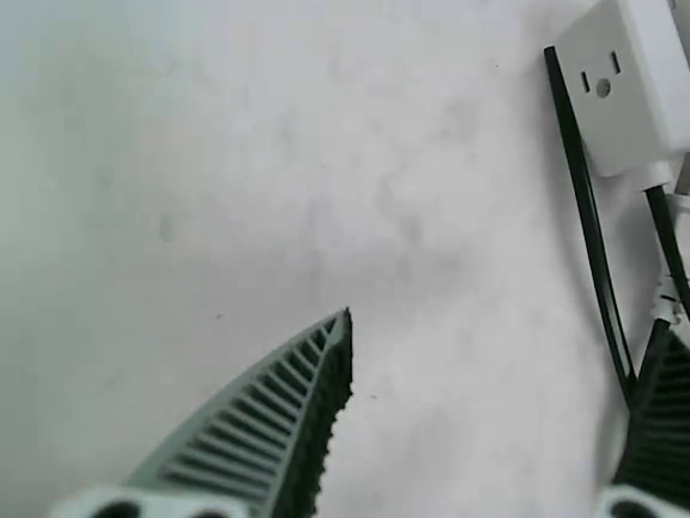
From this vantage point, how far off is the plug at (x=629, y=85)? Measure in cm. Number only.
14.1
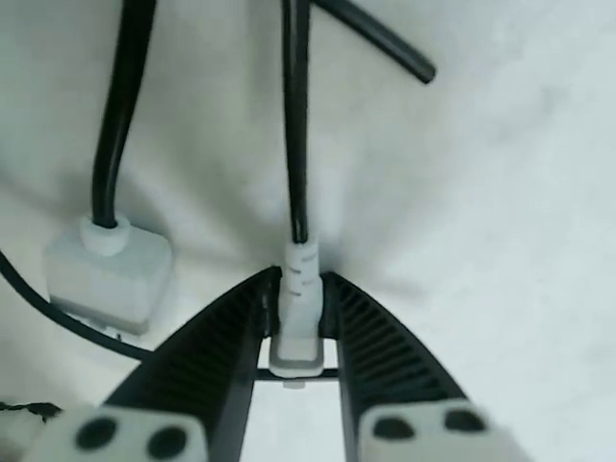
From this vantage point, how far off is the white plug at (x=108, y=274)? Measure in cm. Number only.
11.3
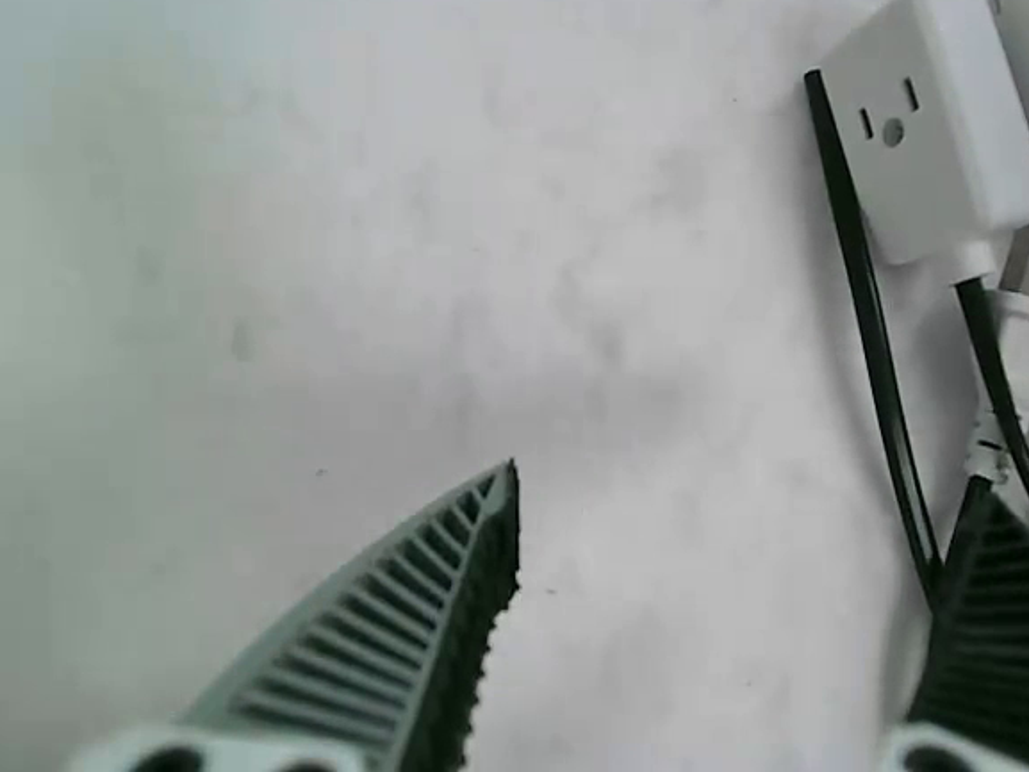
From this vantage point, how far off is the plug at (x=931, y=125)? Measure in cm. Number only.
14.1
